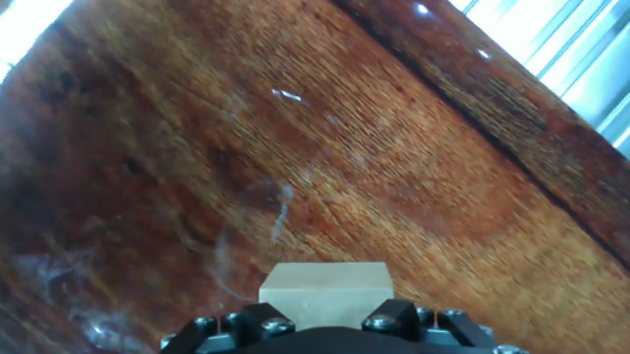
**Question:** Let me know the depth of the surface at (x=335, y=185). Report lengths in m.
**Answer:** 0.451 m

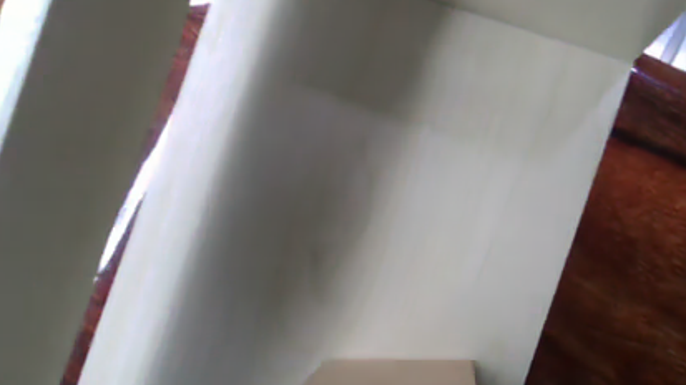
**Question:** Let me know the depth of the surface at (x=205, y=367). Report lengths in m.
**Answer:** 0.307 m

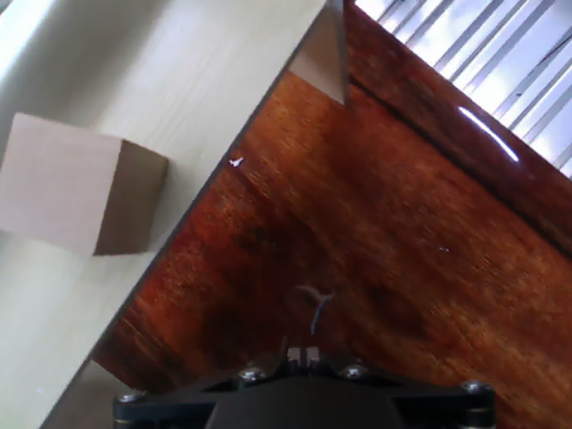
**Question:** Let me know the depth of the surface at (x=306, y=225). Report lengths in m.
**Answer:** 0.562 m

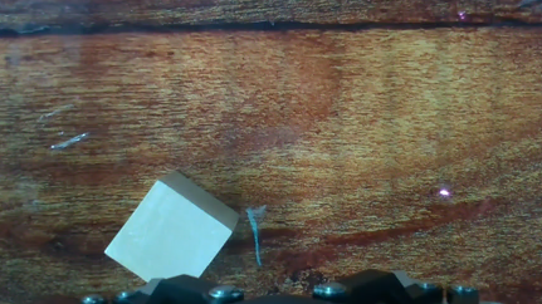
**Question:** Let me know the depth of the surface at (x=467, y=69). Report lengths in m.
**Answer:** 0.423 m

